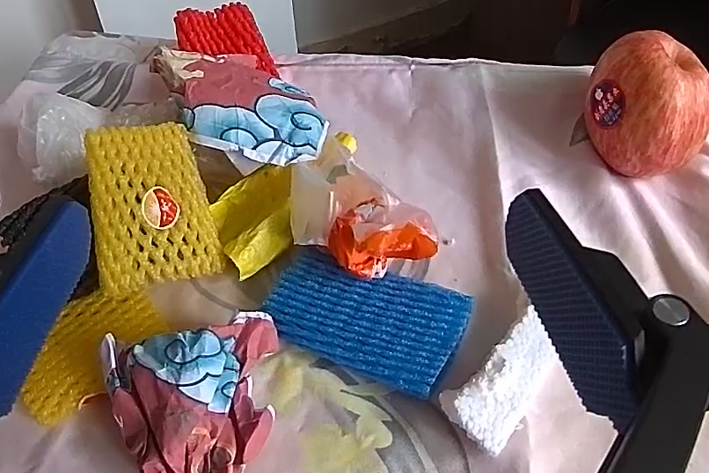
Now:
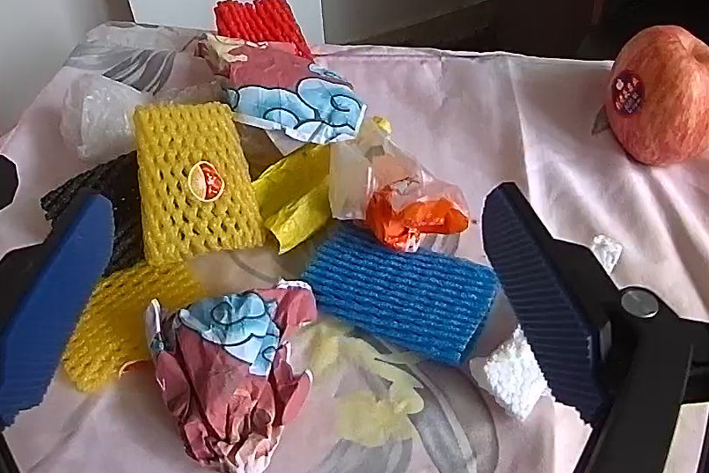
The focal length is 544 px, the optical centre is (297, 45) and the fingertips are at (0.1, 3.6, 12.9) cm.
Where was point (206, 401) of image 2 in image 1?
[163, 441]
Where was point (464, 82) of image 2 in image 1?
[434, 92]
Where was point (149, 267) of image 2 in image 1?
[105, 297]
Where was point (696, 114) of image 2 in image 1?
[680, 125]
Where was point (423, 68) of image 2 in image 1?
[392, 77]
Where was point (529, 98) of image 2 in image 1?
[503, 108]
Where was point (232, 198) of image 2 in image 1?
[189, 224]
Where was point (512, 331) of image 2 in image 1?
[485, 362]
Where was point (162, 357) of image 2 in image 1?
[118, 394]
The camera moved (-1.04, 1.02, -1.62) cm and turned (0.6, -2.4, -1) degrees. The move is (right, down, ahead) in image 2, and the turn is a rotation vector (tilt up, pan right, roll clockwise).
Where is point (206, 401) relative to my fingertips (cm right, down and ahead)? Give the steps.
Match in image 1: (163, 441)
Lens distortion: too large to triangulate
Depth ≈ 16.9 cm
Right of the camera ≈ -3.4 cm
Down from the camera ≈ 13.2 cm
From the fingertips = (right, down, depth) − fingertips = (-3.4, 13.2, 16.9) − (0.1, 3.6, 12.9) = (-3.5, 9.6, 4.0) cm
Would closing now pinch that exact spot? no
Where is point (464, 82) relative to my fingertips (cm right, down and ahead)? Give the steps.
Match in image 1: (434, 92)
Lens distortion: small
Corrected for the turn = (434, 92) rotated by (-0.6, 2.4, 1) degrees = (458, 101)
Shift in y = 101 − 82 = 19 px
Pixels from centre = 101 − 45 = 56 px
Depth = (focal length × move down − pixels from centre × move ahead) / shift = (544 × 1.02 − 56 × (-1.62)) / 19 = (554.88 − (-90.72)) / 19 = 645.6 / 19 = 34.0 cm
Right of the camera ≈ 10.8 cm
Down from the camera ≈ 2.4 cm
From the fingertips = (right, down, depth) − fingertips = (10.8, 2.4, 34.0) − (0.1, 3.6, 12.9) = (10.7, -1.2, 21.1) cm
Would closing now pinch that exact spot? no
